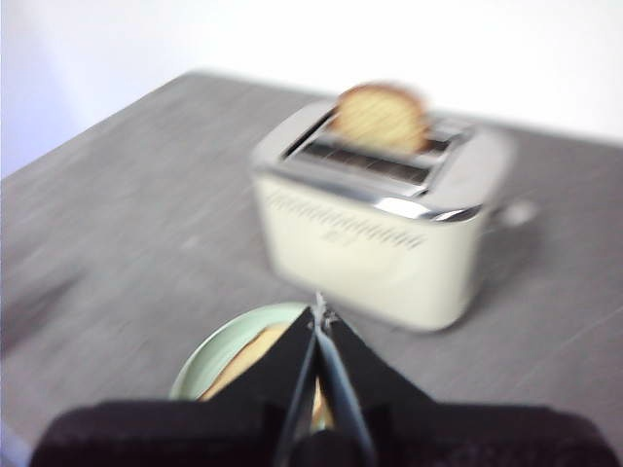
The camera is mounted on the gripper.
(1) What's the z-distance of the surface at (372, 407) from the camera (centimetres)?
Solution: Roughly 7.4 centimetres.
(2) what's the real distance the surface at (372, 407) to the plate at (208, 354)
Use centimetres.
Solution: I get 43.5 centimetres.
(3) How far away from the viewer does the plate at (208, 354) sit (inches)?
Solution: 18.8 inches from the camera.
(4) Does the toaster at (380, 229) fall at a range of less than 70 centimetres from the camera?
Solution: yes
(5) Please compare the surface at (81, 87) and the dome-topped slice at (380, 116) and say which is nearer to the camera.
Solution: Pretty sure it's the dome-topped slice at (380, 116).
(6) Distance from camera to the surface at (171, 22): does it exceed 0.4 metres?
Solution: yes
